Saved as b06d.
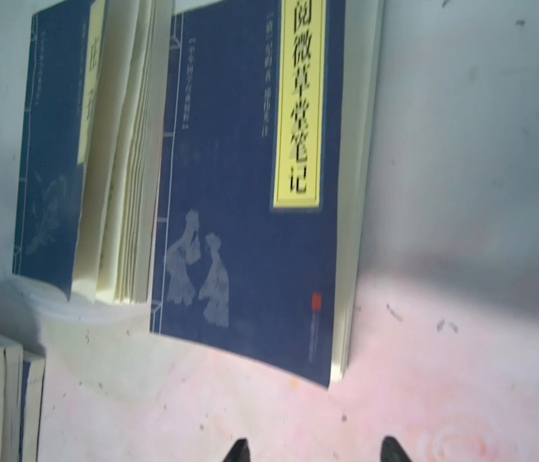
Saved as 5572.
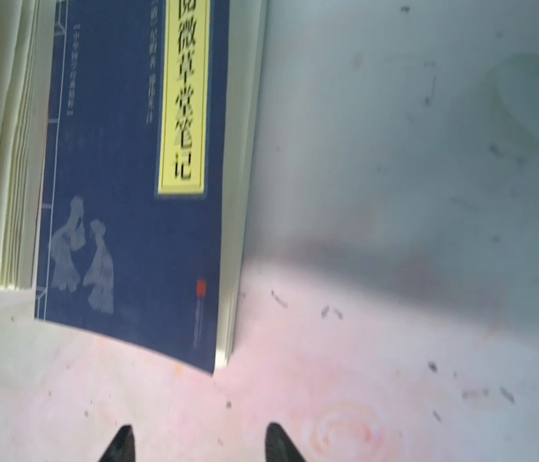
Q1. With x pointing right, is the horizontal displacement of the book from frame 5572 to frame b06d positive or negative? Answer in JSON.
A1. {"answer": "positive"}

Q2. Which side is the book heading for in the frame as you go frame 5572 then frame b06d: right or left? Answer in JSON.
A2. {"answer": "right"}

